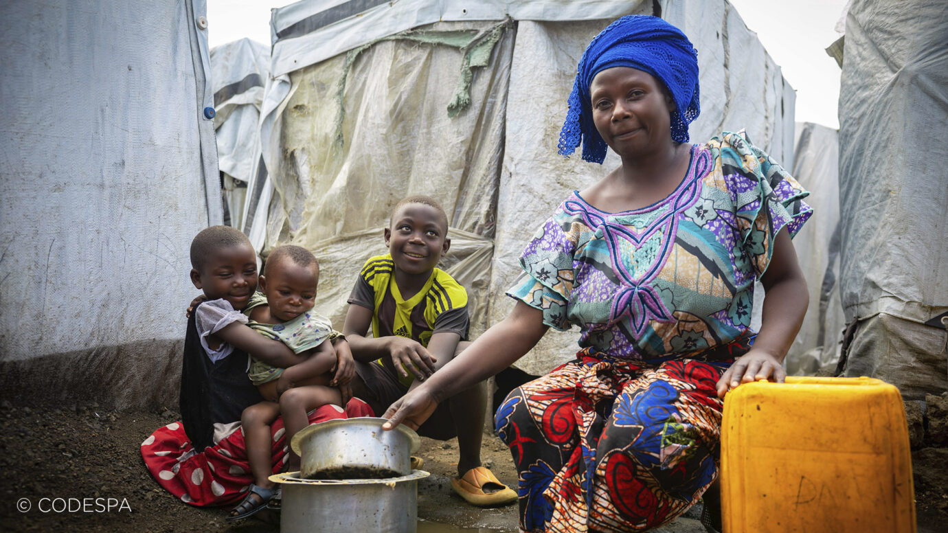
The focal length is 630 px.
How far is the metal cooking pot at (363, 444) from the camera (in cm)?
176.4
